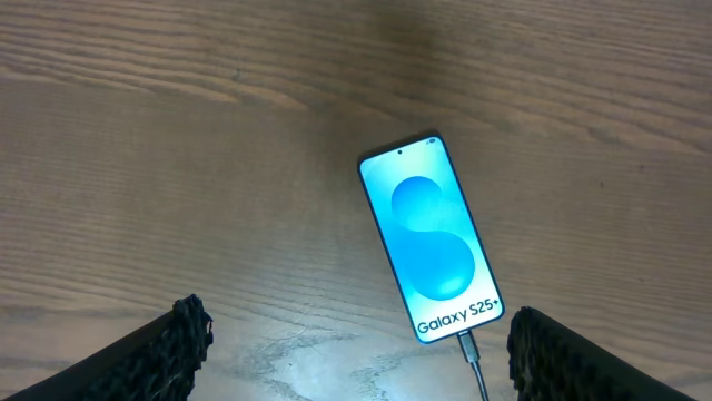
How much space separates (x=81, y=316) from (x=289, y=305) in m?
0.17

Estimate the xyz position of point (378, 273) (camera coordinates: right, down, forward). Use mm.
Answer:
(16, 59, 297)

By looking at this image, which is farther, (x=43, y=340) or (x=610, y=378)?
(x=43, y=340)

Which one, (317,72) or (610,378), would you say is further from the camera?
(317,72)

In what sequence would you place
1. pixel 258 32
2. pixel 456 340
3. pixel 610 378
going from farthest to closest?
pixel 258 32, pixel 456 340, pixel 610 378

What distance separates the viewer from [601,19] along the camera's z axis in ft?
1.04

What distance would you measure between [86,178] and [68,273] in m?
0.08

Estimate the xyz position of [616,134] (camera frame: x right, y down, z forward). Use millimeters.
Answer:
(221, -57, 307)

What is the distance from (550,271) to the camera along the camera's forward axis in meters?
0.30

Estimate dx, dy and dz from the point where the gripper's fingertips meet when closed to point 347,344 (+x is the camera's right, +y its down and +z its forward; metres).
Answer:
(-0.008, 0.083, 0.197)

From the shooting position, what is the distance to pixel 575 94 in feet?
1.02

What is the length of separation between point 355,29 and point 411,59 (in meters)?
0.06

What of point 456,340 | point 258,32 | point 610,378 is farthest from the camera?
point 258,32

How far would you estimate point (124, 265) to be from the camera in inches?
11.74

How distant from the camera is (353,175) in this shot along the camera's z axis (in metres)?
0.30

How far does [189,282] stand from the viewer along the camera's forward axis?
297 mm

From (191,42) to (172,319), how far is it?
301 mm

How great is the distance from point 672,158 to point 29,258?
54.9 centimetres

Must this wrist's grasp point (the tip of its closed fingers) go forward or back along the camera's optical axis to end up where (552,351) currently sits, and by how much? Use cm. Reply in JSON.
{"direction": "back", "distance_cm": 1.7}

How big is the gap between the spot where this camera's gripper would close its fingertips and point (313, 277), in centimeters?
20.7

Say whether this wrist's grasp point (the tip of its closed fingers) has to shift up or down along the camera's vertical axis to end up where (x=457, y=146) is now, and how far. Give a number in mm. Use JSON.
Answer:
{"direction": "up", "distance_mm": 80}

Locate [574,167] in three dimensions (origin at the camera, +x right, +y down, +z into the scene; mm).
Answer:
(183, -28, 305)

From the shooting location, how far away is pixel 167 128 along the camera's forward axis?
0.31 metres

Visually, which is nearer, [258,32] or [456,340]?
[456,340]

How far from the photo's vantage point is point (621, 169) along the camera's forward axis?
0.30 metres

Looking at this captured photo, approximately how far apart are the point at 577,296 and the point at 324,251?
212 millimetres

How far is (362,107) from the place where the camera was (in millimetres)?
309
